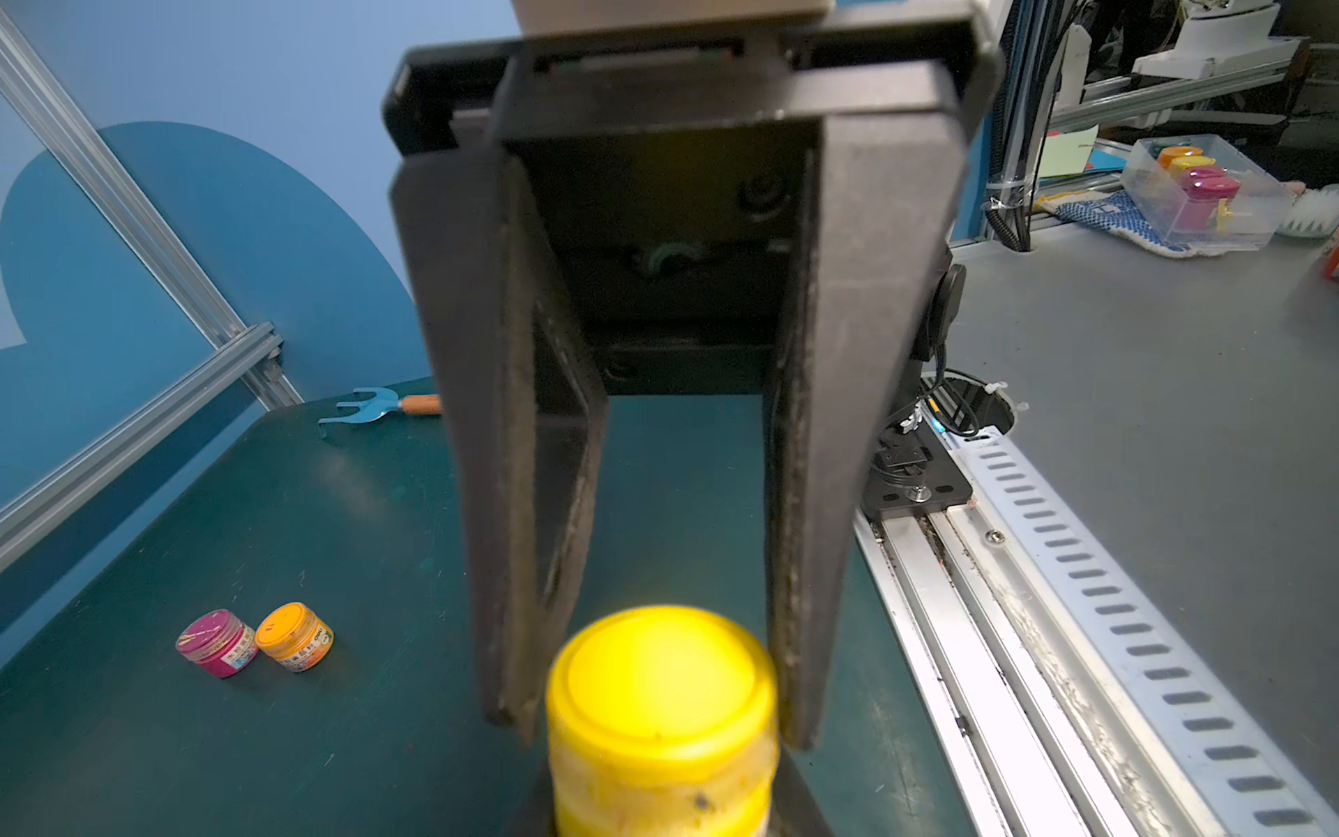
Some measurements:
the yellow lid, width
0.033 m.
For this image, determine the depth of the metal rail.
0.262 m.
